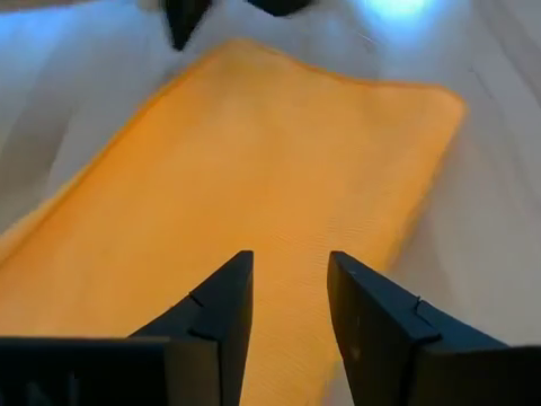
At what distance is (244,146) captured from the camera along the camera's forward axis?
24.4cm

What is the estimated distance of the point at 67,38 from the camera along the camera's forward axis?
0.35m

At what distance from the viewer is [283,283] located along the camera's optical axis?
18.4 cm

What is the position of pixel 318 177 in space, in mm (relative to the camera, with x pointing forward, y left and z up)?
(222, -29, 15)

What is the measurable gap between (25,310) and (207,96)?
18.3 cm

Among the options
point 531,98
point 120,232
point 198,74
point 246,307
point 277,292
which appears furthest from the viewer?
point 198,74

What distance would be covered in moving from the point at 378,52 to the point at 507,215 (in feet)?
0.53

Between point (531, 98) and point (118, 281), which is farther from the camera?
point (531, 98)

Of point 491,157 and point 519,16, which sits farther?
point 519,16

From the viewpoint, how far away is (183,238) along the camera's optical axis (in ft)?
0.67

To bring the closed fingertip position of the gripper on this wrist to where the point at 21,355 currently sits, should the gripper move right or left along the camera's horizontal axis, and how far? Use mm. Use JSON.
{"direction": "left", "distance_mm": 30}

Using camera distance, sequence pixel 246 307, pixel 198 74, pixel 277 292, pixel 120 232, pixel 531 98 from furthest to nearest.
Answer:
pixel 198 74 → pixel 531 98 → pixel 120 232 → pixel 277 292 → pixel 246 307

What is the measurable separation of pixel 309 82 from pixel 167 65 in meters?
0.12

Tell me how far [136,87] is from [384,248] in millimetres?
228

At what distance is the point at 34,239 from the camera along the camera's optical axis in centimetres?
21.3

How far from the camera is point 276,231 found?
0.20 m

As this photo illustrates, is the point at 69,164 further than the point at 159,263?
Yes

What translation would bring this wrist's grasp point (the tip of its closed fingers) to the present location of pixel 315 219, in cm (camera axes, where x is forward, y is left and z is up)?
(9.6, -1.8, 1.1)

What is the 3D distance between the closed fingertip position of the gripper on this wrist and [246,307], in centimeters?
2.6

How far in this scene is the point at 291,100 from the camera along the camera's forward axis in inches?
10.41

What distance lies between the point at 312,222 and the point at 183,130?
0.12m

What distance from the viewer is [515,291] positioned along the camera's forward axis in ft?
0.57

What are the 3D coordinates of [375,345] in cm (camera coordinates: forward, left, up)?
(7.2, -2.1, -2.8)

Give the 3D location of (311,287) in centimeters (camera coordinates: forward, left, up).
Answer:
(18.2, -2.0, -4.2)

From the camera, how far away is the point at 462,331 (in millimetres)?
63

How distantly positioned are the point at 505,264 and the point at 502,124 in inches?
3.97

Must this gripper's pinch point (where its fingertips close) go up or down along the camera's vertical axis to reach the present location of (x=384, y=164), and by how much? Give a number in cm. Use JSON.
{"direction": "up", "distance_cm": 4.4}
